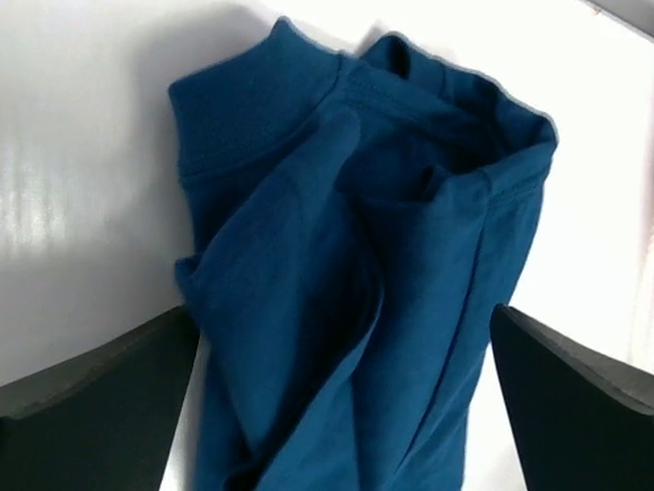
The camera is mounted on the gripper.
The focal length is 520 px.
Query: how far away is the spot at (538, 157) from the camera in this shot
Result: 0.19 meters.
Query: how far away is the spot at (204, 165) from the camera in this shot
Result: 0.14 meters.
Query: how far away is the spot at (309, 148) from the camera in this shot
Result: 0.14 meters.
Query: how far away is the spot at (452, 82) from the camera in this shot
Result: 0.19 meters.
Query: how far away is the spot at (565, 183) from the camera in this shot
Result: 0.31 meters.
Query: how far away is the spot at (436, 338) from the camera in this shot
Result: 0.18 meters.
